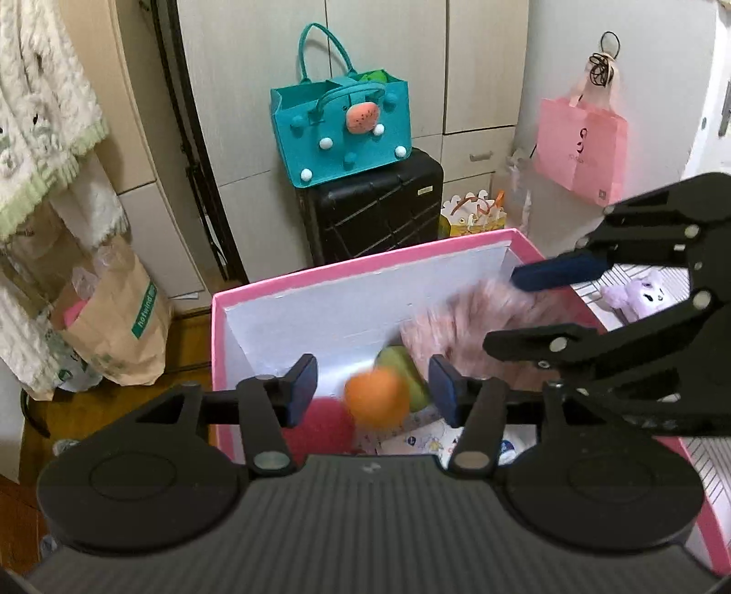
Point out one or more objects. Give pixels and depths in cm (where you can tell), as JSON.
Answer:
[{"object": "teal felt bag", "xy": [342, 132], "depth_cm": 66.4}, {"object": "black suitcase", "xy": [373, 211], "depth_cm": 78.7}, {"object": "pink box", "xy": [319, 278], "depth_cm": 19.8}, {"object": "red plush", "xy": [325, 421], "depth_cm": 20.6}, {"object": "fluffy pink plush", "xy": [461, 320], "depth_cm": 22.9}, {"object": "green plush", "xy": [407, 378]}]

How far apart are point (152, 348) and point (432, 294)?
2.781 ft

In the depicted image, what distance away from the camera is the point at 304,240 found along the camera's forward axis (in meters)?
1.04

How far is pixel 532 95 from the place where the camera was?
96.3 cm

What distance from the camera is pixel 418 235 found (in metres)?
0.91

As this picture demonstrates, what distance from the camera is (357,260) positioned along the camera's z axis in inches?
7.84

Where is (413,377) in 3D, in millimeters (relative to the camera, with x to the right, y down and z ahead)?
(31, 66, 227)

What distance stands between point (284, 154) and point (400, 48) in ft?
1.49

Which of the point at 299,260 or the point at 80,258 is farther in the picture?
the point at 299,260

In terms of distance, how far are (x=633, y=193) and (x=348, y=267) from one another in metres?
0.94

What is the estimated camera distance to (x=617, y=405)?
80mm

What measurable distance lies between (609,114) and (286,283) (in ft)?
3.10

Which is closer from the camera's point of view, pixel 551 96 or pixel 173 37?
pixel 173 37

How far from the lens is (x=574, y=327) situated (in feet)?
0.39

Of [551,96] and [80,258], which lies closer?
[80,258]

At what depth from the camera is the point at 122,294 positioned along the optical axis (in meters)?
0.70

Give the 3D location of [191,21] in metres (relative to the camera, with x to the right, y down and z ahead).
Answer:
(-0.387, -0.568, 0.500)

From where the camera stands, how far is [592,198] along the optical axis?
0.80 m
